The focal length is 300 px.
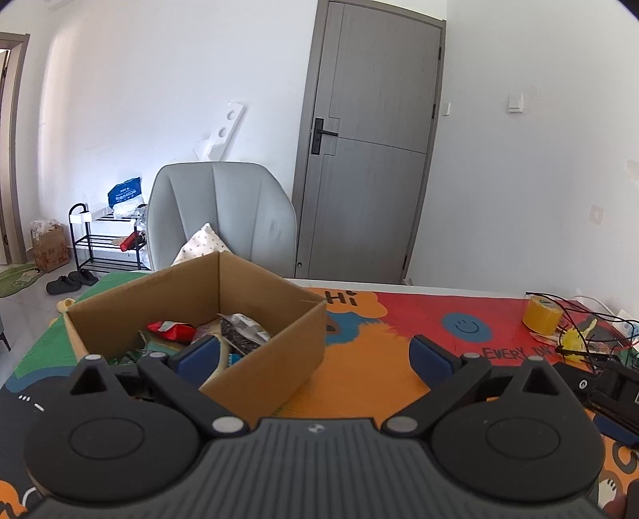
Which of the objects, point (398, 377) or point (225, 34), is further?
point (225, 34)

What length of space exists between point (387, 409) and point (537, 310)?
0.36 metres

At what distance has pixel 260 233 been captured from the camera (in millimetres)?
887

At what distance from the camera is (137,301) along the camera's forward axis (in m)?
0.25

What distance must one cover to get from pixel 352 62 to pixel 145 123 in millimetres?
1332

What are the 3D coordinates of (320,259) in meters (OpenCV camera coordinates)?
(0.034, -0.051, 1.955)

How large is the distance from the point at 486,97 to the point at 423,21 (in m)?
0.82

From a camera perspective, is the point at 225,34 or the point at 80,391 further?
the point at 225,34

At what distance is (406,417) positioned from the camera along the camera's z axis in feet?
0.20

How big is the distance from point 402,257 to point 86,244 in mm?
2331

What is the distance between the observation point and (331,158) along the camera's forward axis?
169.1 cm

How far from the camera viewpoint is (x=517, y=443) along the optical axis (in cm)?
4.5

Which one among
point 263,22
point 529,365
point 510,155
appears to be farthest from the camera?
point 263,22

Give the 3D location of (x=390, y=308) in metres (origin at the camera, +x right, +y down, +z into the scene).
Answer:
(0.119, 0.064, 0.455)

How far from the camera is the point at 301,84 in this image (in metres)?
1.50

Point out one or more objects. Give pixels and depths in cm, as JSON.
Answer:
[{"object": "grey chair", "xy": [224, 216], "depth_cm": 84.5}, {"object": "open cardboard box", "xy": [264, 351], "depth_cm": 19.6}]

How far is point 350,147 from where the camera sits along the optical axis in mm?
1671

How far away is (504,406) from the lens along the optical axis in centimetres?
5.8
